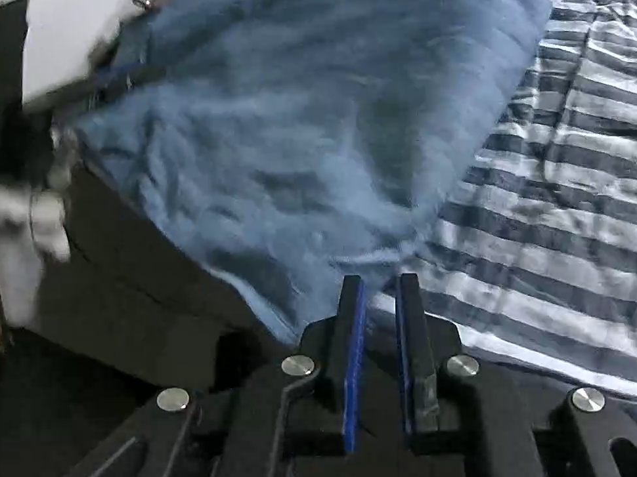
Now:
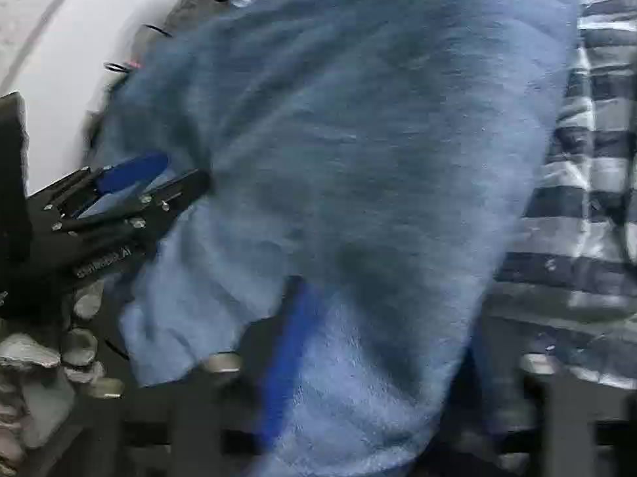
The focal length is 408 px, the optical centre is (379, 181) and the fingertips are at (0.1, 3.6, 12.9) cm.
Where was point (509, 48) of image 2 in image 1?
[493, 47]
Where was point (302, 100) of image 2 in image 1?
[334, 52]
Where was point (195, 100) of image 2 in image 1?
[234, 40]
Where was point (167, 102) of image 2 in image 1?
[202, 38]
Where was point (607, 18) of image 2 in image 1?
[560, 42]
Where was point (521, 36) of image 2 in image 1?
[502, 41]
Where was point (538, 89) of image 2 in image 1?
[502, 75]
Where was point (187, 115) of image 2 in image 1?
[224, 52]
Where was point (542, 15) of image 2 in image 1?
[518, 32]
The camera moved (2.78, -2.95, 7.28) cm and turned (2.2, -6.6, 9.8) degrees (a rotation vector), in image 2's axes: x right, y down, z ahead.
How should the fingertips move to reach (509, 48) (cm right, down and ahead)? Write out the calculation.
Match in image 1: (493, 47)
Lens distortion: noticeable, but triangulation still works here
Corrected for the turn = (493, 47) rotated by (-2.2, 6.6, -9.8) degrees = (519, 38)
Disparity in x = 519 − 509 = 10 px
Pixels from centre = 519 − 379 = 140 px
Depth = (focal length × move right − pixels from centre × move ahead) ÷ disparity = (408 × 2.78 − 140 × 7.28) ÷ 10 = (1134.24 − 1019.2) ÷ 10 = 115.04 ÷ 10 = 11.5 cm
Right of the camera ≈ 4.0 cm
Down from the camera ≈ -4.1 cm
Offset = (right, down, depth) − fingertips = (4.0, -4.1, 11.5) − (0.1, 3.6, 12.9) = (3.9, -7.7, -1.4) cm
Between the fingers? no
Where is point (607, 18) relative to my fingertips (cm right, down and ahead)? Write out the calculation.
Match in image 1: (560, 42)
Lens distortion: too large to triangulate
Depth ≈ 12.8 cm
Right of the camera ≈ 8.7 cm
Down from the camera ≈ -6.2 cm
Offset = (right, down, depth) − fingertips = (8.7, -6.2, 12.8) − (0.1, 3.6, 12.9) = (8.6, -9.8, -0.1) cm
Between the fingers? no
